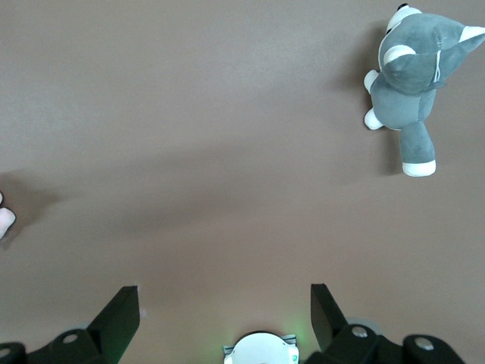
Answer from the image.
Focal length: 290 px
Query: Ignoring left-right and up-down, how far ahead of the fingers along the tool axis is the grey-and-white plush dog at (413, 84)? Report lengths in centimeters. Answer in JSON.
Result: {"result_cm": 29.8}
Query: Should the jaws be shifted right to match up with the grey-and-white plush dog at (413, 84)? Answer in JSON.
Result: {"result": true}
